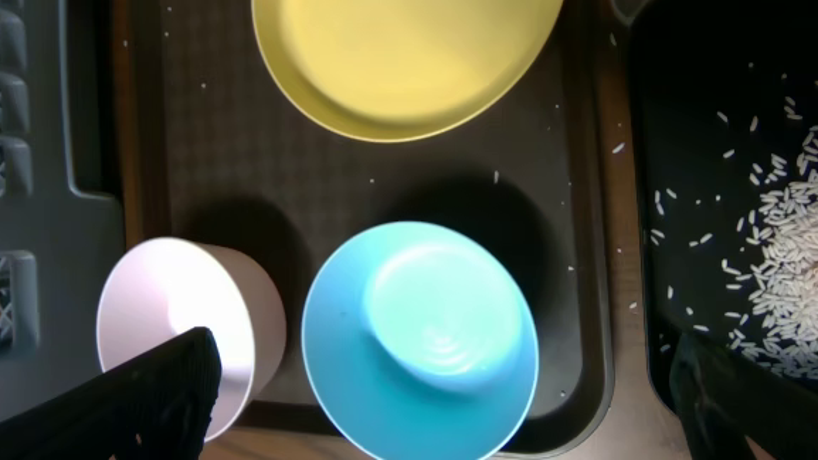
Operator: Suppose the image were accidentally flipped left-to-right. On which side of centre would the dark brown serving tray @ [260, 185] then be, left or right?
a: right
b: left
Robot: a
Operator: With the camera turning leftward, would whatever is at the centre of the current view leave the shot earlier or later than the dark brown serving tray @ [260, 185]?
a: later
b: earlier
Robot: b
